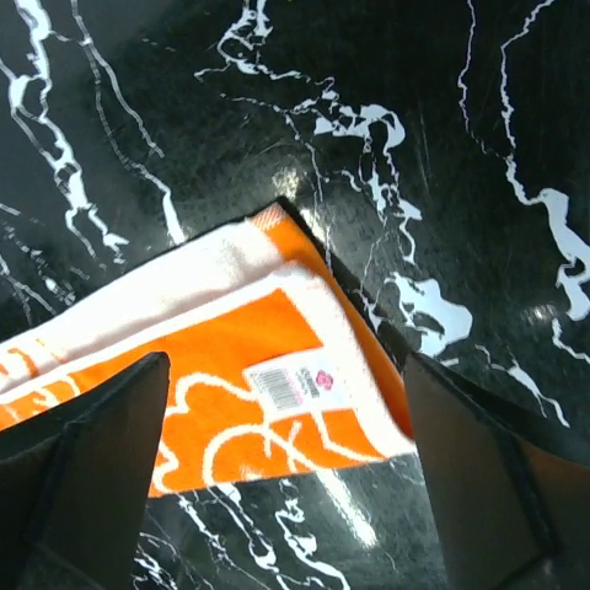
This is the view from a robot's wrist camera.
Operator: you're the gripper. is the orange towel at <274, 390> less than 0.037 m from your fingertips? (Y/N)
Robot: N
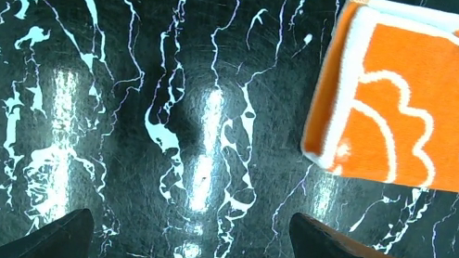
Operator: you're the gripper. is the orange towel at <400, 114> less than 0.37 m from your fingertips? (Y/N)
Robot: Y
